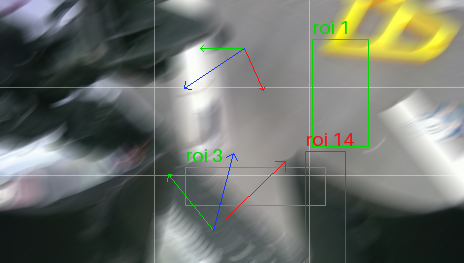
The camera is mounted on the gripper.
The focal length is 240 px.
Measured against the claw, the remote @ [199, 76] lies left.
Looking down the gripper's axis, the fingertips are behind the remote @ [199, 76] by 8.0cm.
